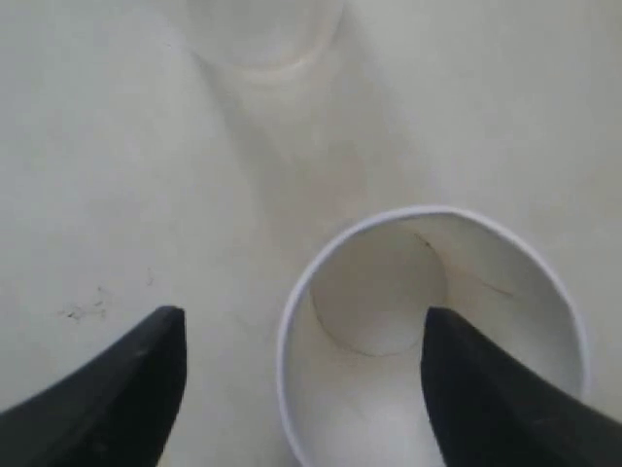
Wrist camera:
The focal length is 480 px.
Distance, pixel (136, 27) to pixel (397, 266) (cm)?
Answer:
13.8 centimeters
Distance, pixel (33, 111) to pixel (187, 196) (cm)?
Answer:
6.8 centimeters
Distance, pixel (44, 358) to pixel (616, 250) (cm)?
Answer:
23.4 centimeters
